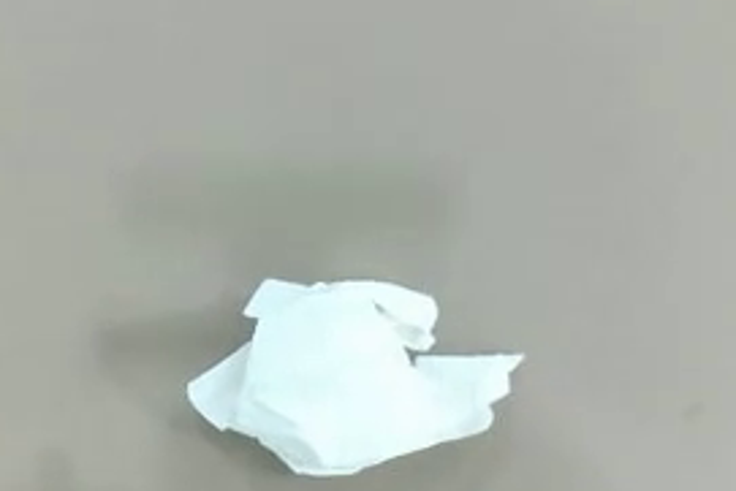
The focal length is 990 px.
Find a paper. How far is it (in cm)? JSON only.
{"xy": [327, 386], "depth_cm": 21.3}
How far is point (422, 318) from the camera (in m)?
0.221
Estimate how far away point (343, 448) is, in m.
0.218
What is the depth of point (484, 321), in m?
0.240
